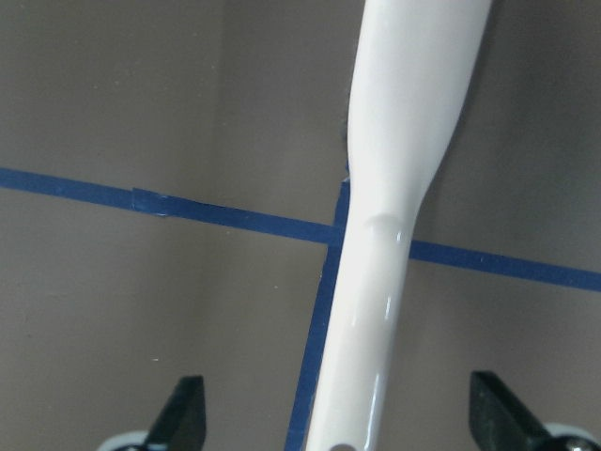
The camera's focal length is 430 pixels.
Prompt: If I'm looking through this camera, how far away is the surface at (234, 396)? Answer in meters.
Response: roughly 0.24 m

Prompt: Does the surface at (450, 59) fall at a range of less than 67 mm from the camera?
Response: no

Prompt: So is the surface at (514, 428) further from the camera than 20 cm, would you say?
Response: no

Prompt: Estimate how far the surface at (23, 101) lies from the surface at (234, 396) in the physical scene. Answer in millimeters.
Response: roughly 182 mm

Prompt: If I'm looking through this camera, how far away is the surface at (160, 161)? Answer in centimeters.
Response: roughly 20 cm

